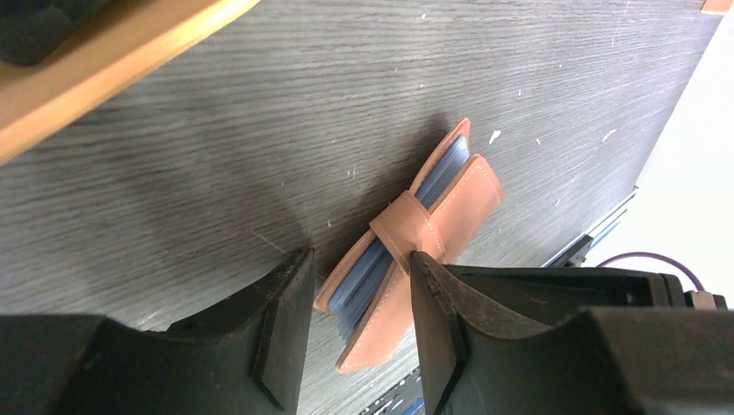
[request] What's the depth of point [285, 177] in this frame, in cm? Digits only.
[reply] 12.6
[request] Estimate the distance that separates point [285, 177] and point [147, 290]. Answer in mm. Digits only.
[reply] 54
